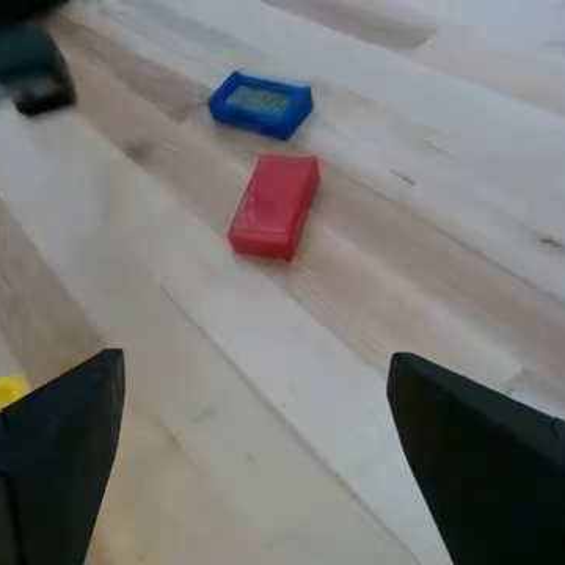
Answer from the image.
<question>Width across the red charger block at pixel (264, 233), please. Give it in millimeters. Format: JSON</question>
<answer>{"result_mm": 35}</answer>
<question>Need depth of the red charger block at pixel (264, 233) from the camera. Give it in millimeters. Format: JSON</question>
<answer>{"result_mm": 268}</answer>
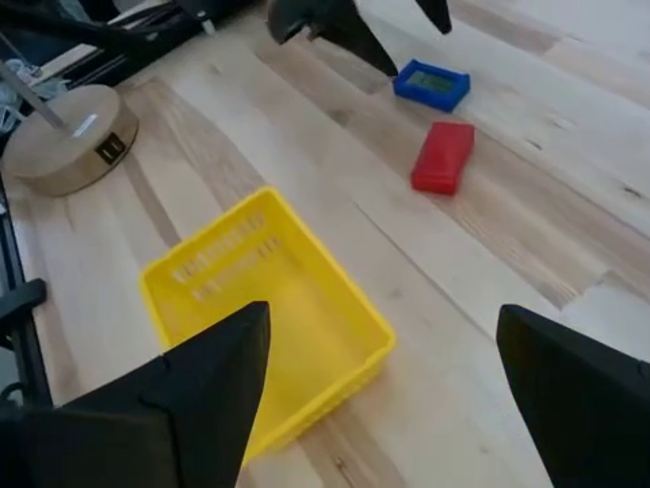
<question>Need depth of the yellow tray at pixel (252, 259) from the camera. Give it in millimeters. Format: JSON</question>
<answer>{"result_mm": 340}</answer>
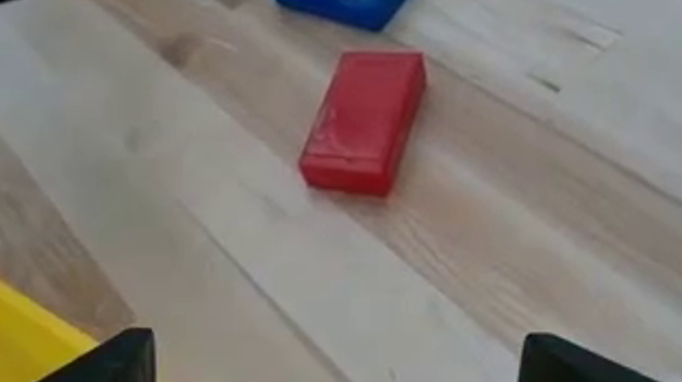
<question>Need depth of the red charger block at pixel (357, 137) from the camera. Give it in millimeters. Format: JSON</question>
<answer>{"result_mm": 273}</answer>
